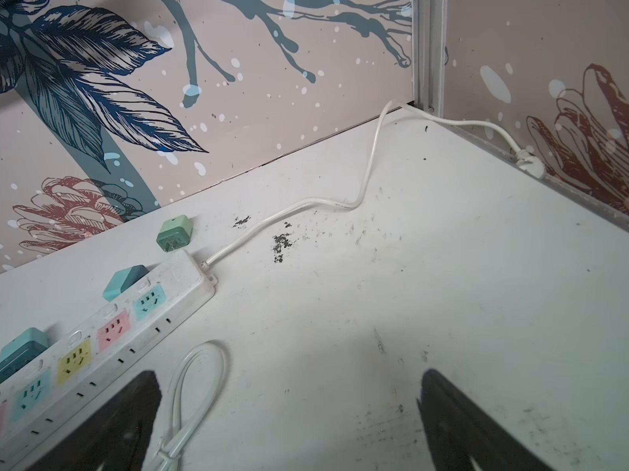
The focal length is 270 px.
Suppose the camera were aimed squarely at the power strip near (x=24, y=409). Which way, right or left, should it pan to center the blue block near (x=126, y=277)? right
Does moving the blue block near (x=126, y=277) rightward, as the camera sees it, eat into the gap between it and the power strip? no
